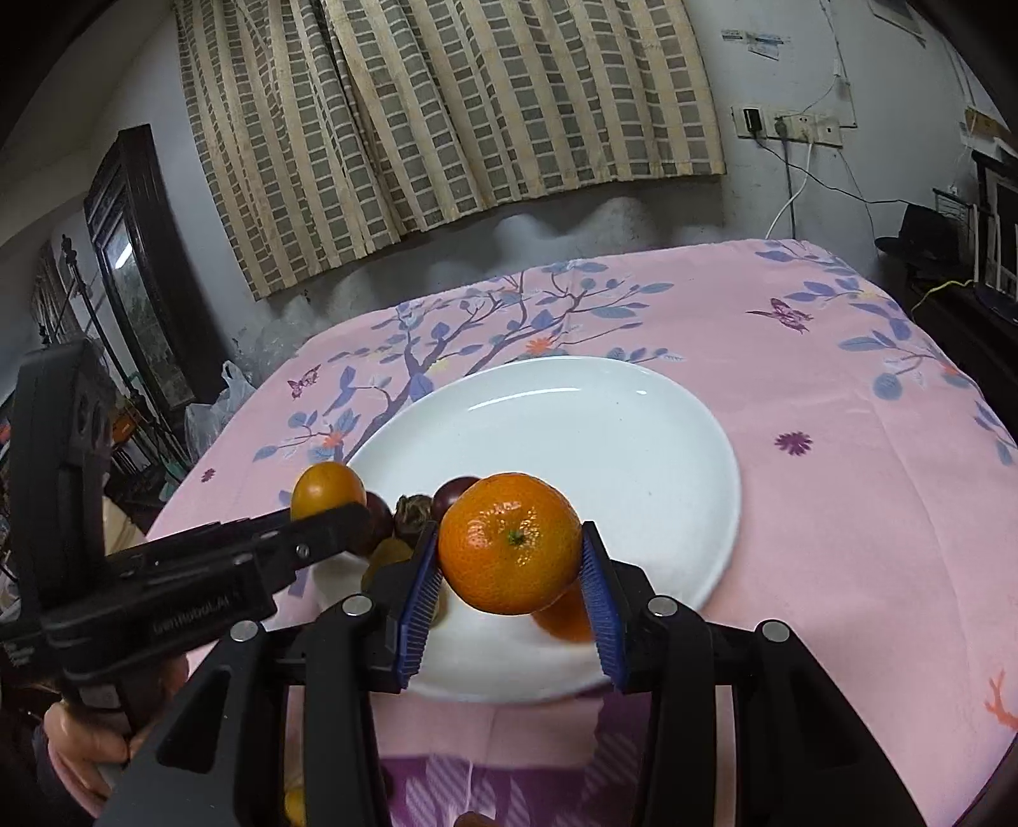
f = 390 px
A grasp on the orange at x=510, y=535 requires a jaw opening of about 4.2 centimetres.
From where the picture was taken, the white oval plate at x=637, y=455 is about 24.0 centimetres away.
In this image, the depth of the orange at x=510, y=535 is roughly 10.6 centimetres.
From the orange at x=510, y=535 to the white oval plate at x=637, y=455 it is 15.7 centimetres.
